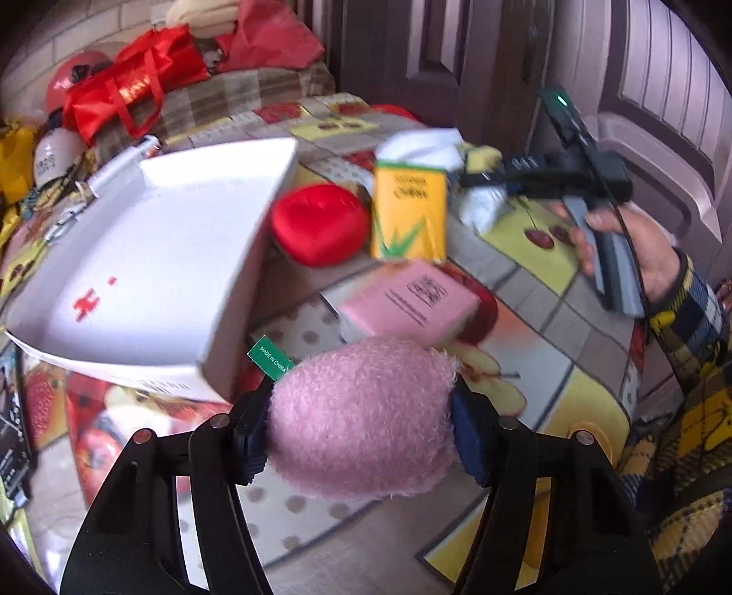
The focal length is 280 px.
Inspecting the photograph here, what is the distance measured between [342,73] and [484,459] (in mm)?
995

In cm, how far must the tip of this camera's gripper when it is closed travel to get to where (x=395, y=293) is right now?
4.9

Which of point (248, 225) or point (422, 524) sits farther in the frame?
point (248, 225)

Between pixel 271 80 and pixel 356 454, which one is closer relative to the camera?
pixel 356 454

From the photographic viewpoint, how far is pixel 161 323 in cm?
15.6

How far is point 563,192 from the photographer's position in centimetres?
19.2

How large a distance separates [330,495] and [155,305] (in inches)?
6.97

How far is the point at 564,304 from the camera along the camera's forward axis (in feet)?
0.64

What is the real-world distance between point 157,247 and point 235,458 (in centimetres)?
22.9

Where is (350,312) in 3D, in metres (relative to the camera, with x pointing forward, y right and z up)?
(0.146, -0.006, -0.006)

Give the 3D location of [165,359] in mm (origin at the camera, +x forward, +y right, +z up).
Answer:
(141, -121, -37)

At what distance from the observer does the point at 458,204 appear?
0.931 ft

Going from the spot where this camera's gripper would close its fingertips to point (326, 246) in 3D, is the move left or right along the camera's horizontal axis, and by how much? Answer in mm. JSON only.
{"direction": "left", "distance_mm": 23}

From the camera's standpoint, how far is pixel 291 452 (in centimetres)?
7.6

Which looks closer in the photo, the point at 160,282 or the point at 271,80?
the point at 160,282

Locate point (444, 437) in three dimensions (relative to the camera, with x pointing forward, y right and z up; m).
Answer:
(0.087, 0.028, -0.048)

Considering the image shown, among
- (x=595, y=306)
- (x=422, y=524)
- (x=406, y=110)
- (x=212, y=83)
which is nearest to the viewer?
(x=422, y=524)

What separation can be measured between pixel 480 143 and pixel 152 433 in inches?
28.91

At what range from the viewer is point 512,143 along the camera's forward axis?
497mm

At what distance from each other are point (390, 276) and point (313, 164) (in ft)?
0.82

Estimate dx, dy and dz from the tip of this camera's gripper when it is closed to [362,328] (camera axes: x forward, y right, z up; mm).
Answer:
(11, 0, 20)

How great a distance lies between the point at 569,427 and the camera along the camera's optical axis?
0.418 ft

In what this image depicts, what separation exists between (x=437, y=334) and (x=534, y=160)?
16.9 centimetres

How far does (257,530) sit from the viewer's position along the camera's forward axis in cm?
9.2

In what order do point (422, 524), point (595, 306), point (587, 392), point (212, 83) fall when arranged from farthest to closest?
1. point (212, 83)
2. point (595, 306)
3. point (587, 392)
4. point (422, 524)

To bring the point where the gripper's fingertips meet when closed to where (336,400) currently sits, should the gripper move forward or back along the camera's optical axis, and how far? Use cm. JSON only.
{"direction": "back", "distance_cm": 5.0}

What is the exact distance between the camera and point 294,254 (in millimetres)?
186
